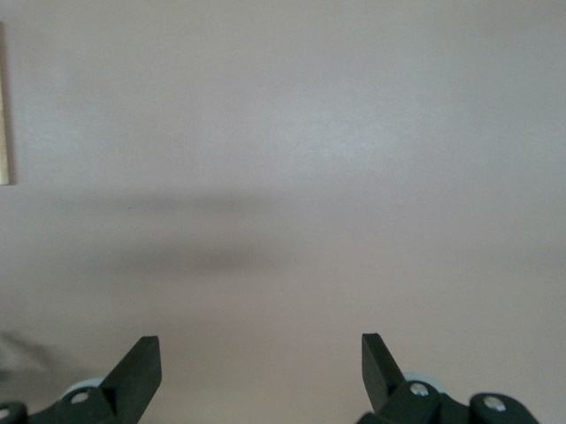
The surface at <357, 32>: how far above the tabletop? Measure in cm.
0cm
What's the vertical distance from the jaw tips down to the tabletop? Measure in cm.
39cm
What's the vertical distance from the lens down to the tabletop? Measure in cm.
55cm
